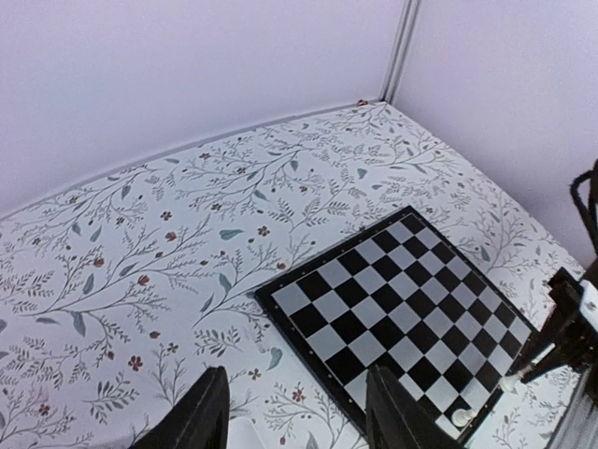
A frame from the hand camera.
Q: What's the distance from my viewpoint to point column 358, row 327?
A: 332 mm
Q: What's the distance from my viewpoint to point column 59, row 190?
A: 441 mm
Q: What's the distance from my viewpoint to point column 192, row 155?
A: 526 mm
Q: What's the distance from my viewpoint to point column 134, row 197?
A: 444 mm
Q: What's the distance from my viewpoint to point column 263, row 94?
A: 588 mm
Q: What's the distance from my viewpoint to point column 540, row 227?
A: 516 mm
